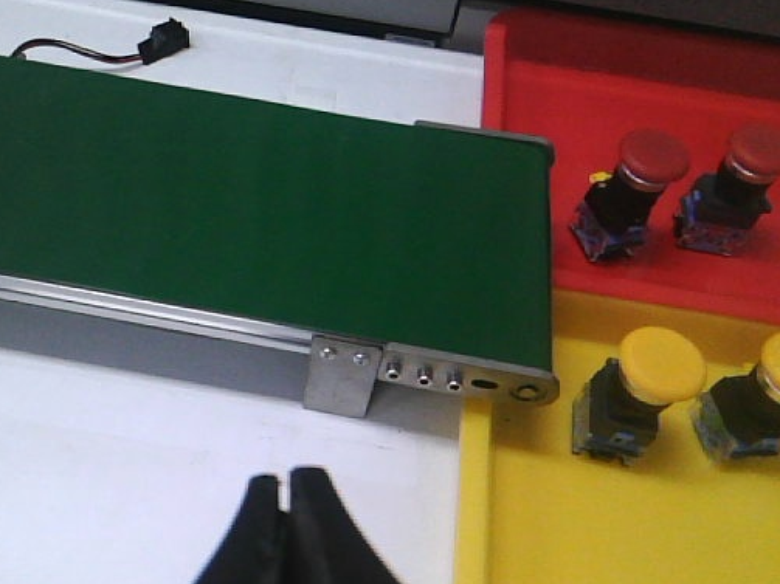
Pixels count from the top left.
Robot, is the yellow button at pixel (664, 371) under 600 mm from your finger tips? Yes
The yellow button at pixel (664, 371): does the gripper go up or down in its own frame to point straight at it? Move down.
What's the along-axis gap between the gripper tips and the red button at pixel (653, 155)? Around 319 mm forward.
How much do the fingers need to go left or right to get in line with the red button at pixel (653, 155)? About 193 mm to the right.
